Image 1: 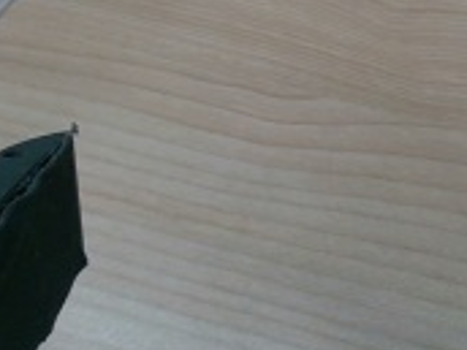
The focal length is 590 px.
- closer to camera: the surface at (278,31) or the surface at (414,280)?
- the surface at (414,280)
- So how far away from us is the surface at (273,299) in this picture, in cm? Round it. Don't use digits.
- fifteen centimetres
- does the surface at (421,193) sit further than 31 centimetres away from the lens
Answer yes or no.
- no
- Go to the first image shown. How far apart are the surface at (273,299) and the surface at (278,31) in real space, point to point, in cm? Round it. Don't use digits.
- nine centimetres
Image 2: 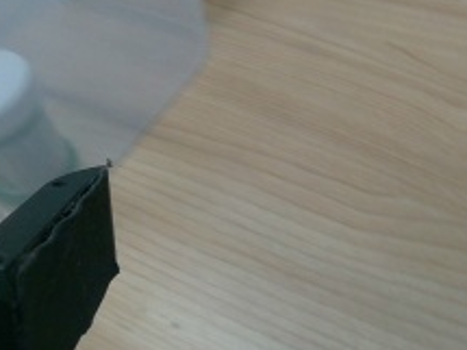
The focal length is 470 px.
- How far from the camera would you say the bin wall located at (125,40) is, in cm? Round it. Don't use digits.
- twenty centimetres
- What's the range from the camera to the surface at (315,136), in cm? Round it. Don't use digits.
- twenty-two centimetres
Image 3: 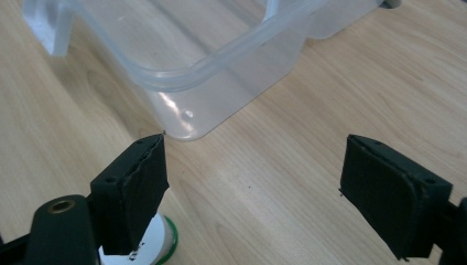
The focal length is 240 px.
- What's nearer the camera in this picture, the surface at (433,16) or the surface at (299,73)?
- the surface at (299,73)
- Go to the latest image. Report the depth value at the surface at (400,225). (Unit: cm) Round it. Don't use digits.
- seven centimetres
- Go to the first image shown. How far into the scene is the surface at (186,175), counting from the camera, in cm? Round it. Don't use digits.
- seventeen centimetres
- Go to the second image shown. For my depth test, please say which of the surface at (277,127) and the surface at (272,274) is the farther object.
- the surface at (277,127)
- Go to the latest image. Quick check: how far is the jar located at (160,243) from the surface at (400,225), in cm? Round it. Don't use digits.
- twelve centimetres
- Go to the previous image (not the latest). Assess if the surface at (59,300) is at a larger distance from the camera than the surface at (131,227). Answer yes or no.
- no
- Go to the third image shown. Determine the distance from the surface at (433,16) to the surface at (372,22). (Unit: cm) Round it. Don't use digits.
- nine centimetres
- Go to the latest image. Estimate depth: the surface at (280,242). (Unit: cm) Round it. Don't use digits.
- twenty centimetres
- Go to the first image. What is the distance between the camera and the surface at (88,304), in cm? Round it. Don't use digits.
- fifteen centimetres
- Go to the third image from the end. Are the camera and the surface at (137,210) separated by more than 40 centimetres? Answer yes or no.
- no
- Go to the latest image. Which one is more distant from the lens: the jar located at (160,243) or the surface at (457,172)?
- the surface at (457,172)
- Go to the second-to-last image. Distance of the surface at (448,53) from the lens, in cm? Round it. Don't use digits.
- twenty-four centimetres
